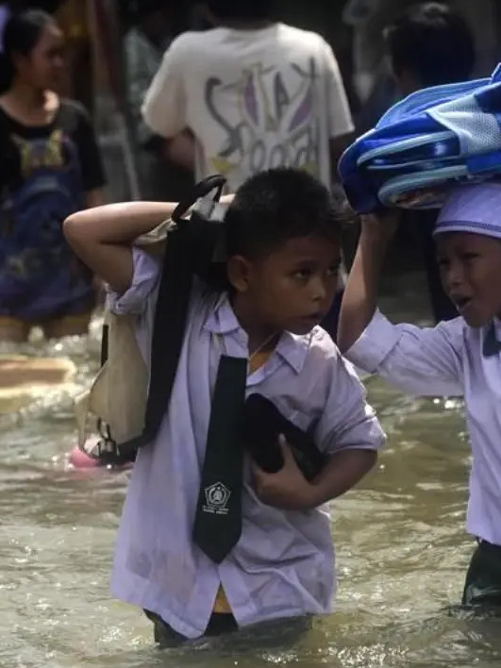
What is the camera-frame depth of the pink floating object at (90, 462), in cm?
1265.1
